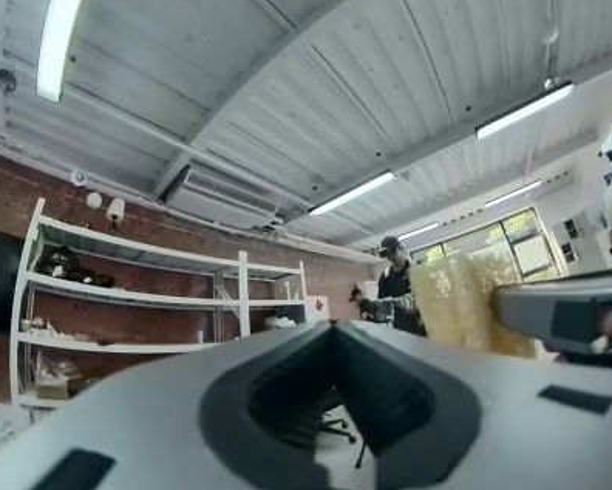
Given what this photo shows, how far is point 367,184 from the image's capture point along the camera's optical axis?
251.7cm

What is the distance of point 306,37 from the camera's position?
1.084m

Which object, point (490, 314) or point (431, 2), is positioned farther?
point (431, 2)

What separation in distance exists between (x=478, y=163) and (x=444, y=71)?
2.022 meters

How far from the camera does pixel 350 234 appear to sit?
5.073 metres

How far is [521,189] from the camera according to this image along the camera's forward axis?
3.092 meters

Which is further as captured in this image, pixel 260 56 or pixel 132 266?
pixel 132 266

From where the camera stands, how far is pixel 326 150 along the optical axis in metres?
2.440

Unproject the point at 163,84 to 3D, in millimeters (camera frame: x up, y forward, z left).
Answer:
(1216, 1445, 1179)

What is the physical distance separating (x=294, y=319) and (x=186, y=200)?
203.2cm

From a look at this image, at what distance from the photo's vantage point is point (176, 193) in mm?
2399

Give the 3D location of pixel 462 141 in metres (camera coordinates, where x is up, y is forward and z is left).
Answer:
(1.129, 2.091, -1.762)

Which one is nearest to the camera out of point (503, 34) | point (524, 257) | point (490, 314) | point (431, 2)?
point (490, 314)

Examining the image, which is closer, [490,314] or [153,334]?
[490,314]

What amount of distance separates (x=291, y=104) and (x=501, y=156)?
332.6 cm

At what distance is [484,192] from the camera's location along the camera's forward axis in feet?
11.079

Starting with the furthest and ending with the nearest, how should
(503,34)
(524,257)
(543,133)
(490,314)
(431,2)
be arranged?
(524,257) → (543,133) → (503,34) → (431,2) → (490,314)

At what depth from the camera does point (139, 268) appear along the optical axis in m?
2.314

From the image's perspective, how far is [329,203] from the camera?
9.478 ft

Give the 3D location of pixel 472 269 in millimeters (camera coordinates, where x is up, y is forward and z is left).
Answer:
(-21, 138, -113)

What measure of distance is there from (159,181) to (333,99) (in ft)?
6.891

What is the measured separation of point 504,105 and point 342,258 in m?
4.385

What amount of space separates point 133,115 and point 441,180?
409.0 cm
